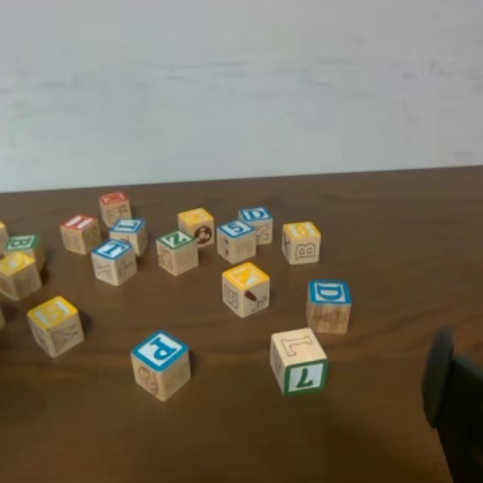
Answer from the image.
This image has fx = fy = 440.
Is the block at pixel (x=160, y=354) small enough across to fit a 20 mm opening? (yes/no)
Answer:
No.
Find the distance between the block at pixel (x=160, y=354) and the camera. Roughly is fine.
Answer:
Estimated at 12 in.
